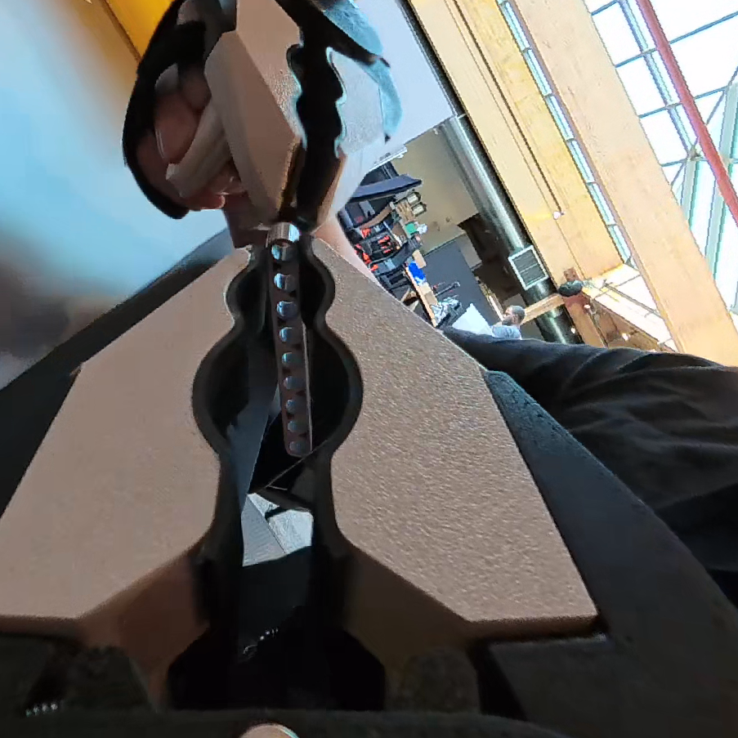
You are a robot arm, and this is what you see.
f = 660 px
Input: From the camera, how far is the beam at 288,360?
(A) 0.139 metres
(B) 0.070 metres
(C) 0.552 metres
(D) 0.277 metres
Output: A
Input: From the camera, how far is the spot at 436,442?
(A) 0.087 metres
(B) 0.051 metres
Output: A
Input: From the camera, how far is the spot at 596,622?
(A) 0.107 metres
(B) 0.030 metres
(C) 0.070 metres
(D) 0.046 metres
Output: C
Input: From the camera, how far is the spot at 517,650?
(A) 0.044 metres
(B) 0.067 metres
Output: B
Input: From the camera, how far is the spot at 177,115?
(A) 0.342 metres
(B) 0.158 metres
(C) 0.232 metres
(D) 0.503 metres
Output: C
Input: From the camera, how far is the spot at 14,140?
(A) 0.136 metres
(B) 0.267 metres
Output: B
